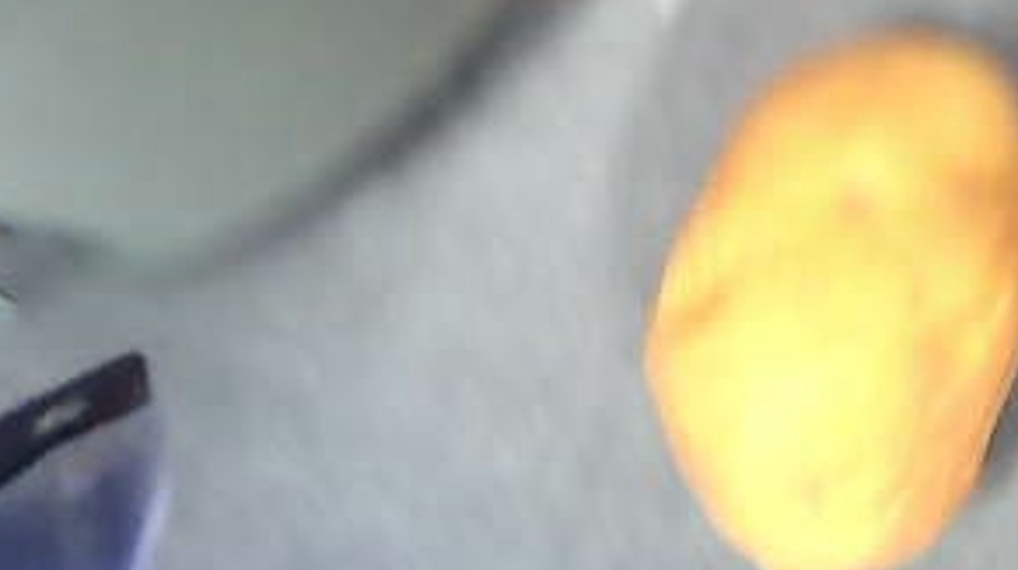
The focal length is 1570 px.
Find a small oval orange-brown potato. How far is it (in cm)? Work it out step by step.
Position in the image: (848, 291)
Opposite edges: (759, 563), (936, 32)
Size in pixels = √((936 - 759)² + (563 - 32)²) = 560 px
True size ≈ 9.6 cm
Distance = focal length · true size / size in pixels = 1570 · 9.6 / 560 = 26.9 cm
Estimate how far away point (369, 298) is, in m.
0.334
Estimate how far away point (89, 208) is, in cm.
27.1
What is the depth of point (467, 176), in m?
0.333
